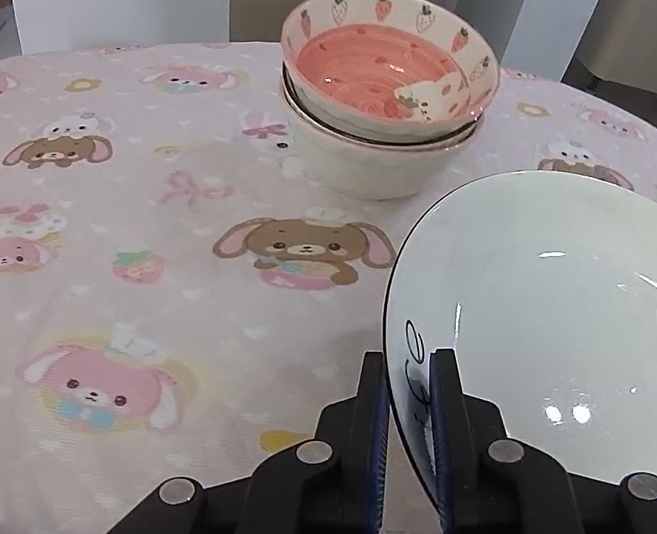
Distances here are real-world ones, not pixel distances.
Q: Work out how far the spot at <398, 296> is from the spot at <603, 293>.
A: Straight line: 11.1 cm.
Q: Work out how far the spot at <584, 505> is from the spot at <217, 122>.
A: Straight line: 31.8 cm.
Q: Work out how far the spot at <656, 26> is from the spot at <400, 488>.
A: Straight line: 153.7 cm.
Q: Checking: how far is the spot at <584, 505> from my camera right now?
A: Depth: 6.3 cm.
